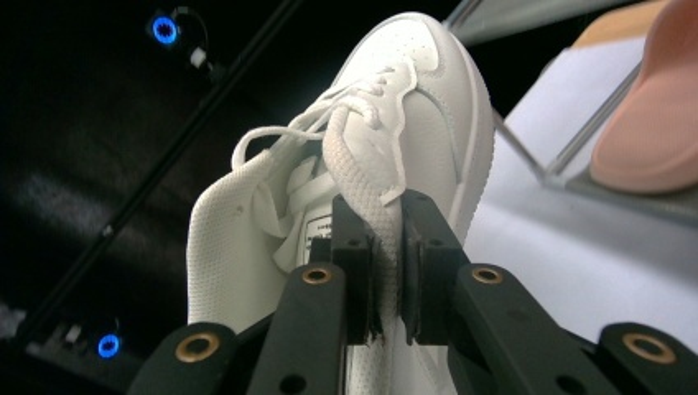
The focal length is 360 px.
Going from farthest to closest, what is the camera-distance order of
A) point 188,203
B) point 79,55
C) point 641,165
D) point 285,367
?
1. point 188,203
2. point 79,55
3. point 641,165
4. point 285,367

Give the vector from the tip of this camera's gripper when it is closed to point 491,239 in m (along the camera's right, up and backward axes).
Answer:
(0.145, -0.036, -0.268)

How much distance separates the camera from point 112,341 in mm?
1068

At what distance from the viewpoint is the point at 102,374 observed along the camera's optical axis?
107.9 centimetres

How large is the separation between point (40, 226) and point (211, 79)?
1.989 ft

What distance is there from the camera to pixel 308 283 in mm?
69

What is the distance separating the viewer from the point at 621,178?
273 millimetres

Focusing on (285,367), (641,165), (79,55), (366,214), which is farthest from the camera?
(79,55)

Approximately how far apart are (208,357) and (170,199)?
111.1 cm

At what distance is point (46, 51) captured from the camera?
0.862 m

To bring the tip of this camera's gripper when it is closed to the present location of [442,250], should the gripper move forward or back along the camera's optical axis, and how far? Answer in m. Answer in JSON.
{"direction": "back", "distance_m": 0.037}

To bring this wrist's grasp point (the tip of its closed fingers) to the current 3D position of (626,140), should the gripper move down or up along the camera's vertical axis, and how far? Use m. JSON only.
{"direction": "up", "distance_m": 0.054}

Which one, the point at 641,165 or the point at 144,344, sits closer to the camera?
the point at 641,165

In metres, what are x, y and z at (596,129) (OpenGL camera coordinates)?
(0.250, 0.069, -0.356)

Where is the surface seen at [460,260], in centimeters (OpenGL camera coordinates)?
(2.4, -1.3, -7.6)

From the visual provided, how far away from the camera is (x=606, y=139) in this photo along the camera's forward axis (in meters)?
0.299

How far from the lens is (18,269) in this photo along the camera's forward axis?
3.144 ft

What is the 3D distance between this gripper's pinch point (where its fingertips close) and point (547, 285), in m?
0.253

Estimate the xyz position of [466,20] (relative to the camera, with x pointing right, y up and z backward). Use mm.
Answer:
(96, 143, -285)

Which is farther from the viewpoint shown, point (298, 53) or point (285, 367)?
point (298, 53)

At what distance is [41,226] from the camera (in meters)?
0.955

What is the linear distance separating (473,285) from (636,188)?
10.97 inches

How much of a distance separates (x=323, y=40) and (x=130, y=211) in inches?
28.95

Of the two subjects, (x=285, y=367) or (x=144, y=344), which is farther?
(x=144, y=344)

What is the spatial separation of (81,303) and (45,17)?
0.755 metres

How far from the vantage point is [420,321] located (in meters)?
0.078

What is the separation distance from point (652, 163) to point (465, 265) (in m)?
0.267
